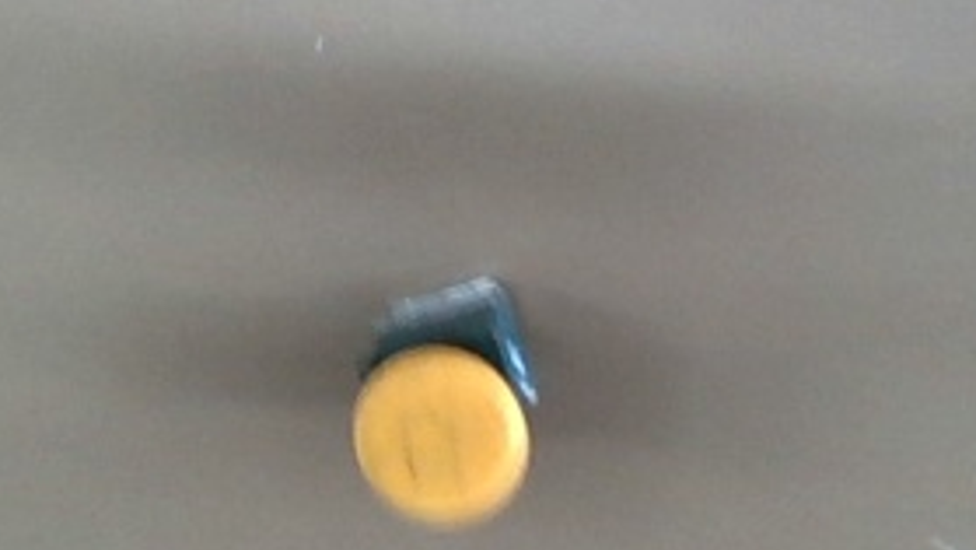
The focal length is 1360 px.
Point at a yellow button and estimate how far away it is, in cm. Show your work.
Position in the image: (439, 432)
Opposite edges: (440, 348), (440, 527)
Size in the image = 527 - 348 = 179 px
Real size: about 4.1 cm
Distance = focal length * real size / size in the image = 1360 * 4.1 / 179 = 31.2 cm
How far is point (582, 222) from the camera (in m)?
0.378
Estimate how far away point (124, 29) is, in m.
0.375
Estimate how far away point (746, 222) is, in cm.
37.7
